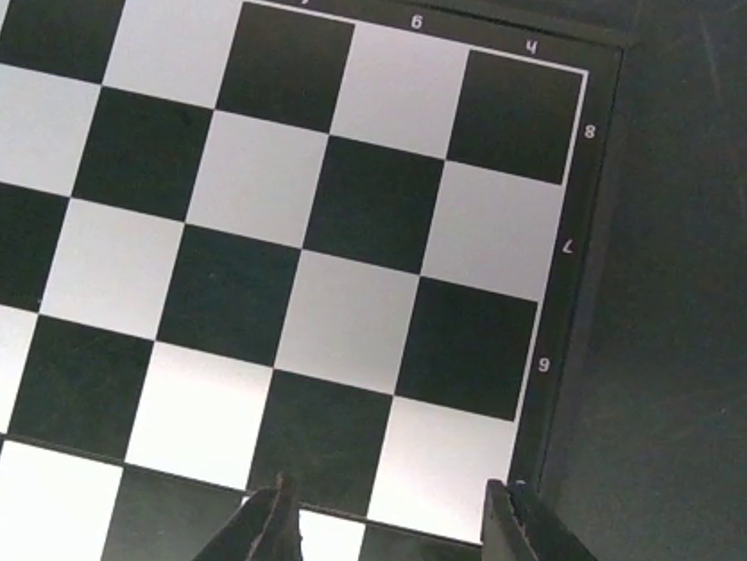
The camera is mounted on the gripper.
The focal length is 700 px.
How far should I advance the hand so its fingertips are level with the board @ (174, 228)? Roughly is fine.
98 millimeters.

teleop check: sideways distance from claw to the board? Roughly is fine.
56 millimeters to the left.

